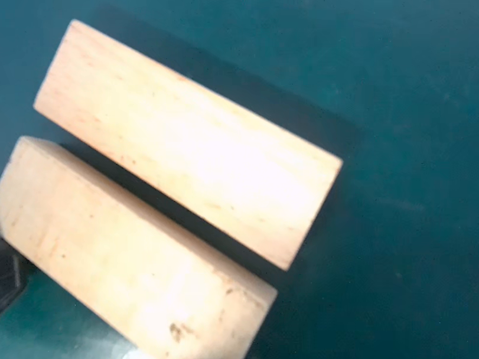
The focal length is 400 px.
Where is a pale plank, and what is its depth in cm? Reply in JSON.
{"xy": [154, 280], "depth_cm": 9.0}
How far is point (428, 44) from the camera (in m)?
0.093
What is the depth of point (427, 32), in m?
0.094
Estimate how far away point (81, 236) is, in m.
0.096
